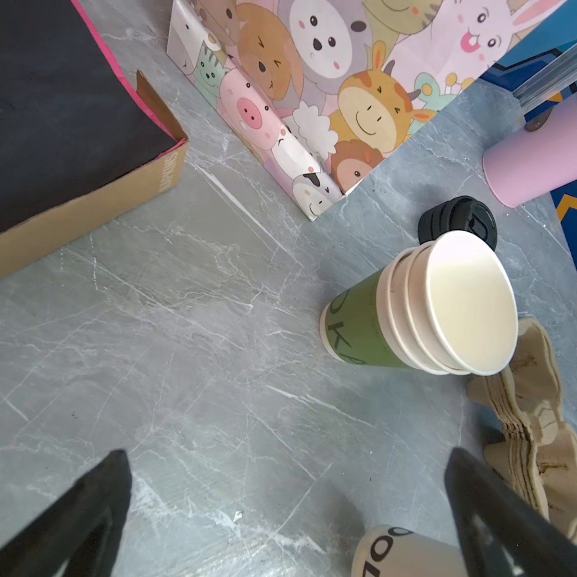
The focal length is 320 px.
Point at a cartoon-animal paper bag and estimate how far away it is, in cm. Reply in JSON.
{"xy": [325, 79], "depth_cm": 23.3}
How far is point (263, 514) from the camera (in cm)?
25.5
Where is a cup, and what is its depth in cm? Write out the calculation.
Position in the image: (569, 141)
Edges: (535, 117), (570, 182)
Apparent size = sqrt((570 - 535)^2 + (182 - 117)^2) = 74 px
True size: about 10.3 cm
Depth = focal length * true size / apparent size = 320 * 10.3 / 74 = 44.5 cm
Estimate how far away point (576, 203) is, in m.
0.67
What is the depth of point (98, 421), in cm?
22.0
